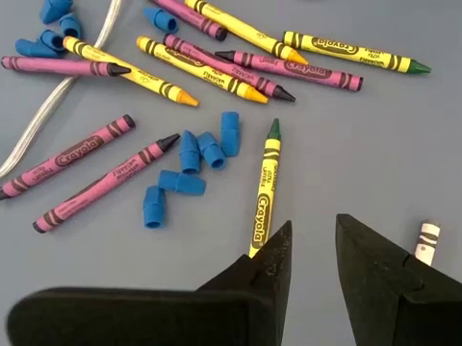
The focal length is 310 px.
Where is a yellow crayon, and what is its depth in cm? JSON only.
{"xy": [78, 47], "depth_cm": 18.7}
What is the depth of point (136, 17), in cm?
20.7
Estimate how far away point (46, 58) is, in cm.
19.5
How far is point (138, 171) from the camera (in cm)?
17.8
